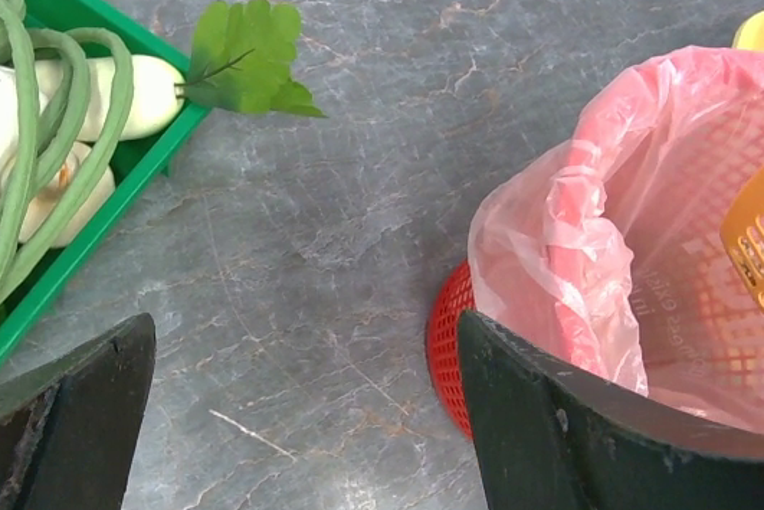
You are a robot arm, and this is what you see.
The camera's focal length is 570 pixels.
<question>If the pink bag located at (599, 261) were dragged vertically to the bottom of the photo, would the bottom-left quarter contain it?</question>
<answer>no</answer>
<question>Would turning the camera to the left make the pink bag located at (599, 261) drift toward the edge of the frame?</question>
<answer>yes</answer>
